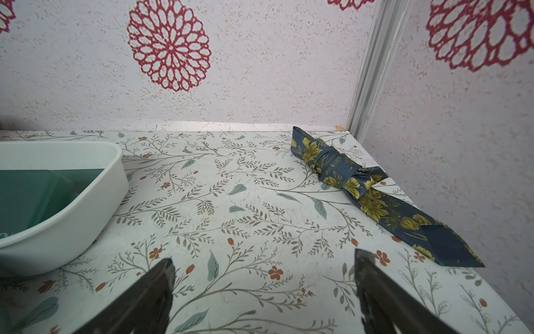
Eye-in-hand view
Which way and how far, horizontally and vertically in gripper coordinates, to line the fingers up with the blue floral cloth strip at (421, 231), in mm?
199 mm right, 91 mm down

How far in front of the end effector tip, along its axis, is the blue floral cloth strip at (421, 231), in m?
0.116 m

